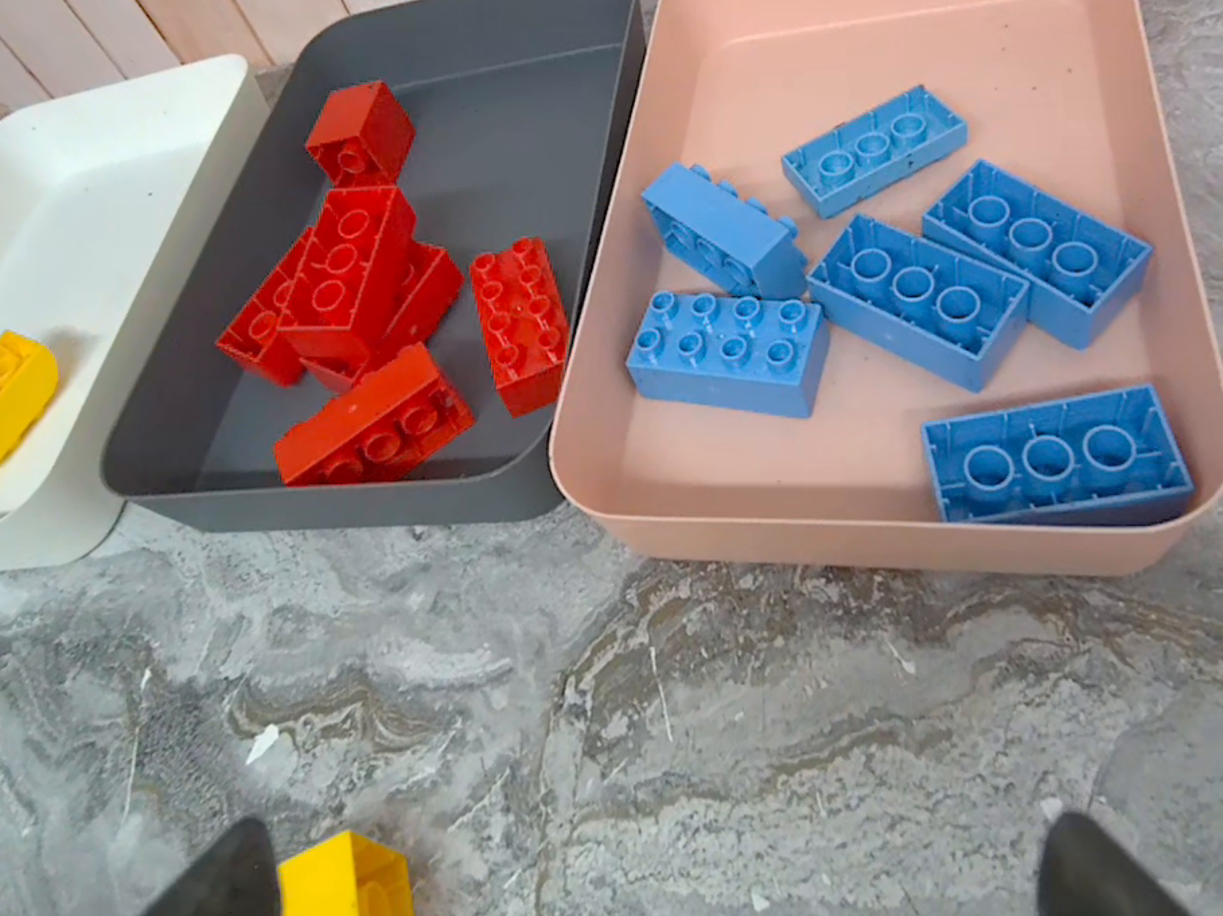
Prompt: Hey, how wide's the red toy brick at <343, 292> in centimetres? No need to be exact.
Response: 4 cm

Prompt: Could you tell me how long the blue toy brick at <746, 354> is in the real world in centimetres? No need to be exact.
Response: 7 cm

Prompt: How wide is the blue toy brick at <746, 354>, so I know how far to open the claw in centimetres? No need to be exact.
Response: 4 cm

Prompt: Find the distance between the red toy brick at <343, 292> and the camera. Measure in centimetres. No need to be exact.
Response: 34 cm

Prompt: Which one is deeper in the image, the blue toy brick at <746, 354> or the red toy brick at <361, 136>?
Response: the red toy brick

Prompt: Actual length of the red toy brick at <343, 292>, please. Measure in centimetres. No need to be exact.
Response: 7 cm

